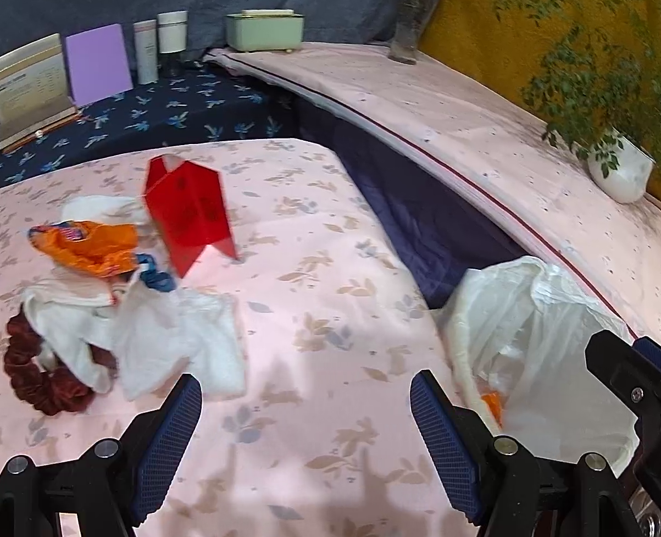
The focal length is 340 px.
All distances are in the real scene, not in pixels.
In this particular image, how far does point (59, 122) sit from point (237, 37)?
493 mm

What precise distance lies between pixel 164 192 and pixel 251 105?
0.56m

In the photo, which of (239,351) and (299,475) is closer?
(299,475)

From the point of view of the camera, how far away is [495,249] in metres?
0.56

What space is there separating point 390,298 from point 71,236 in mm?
248

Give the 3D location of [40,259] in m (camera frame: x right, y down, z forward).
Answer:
(-0.298, -0.016, 0.258)

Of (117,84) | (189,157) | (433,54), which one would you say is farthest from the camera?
(433,54)

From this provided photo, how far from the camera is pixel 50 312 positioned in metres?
0.16

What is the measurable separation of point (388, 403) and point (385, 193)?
595 millimetres

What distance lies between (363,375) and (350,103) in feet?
1.54

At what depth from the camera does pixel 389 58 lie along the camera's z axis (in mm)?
976

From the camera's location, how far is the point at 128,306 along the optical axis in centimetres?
20.1

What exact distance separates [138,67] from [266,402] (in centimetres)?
95.0

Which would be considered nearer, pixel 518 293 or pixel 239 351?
pixel 239 351

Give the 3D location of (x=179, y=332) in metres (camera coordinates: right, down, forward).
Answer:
(-0.101, 0.042, 0.209)

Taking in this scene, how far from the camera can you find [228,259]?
298 mm

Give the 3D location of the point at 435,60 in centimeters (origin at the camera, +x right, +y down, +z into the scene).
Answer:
(39.5, -76.4, 104.0)

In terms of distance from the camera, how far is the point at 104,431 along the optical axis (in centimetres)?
17.4

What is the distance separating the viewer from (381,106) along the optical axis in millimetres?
524

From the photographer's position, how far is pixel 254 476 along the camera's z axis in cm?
17.9

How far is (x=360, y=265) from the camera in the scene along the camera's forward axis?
313 mm

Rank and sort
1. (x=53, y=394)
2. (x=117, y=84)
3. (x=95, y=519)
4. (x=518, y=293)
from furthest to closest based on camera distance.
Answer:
(x=117, y=84), (x=518, y=293), (x=53, y=394), (x=95, y=519)

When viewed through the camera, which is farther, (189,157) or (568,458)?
(189,157)
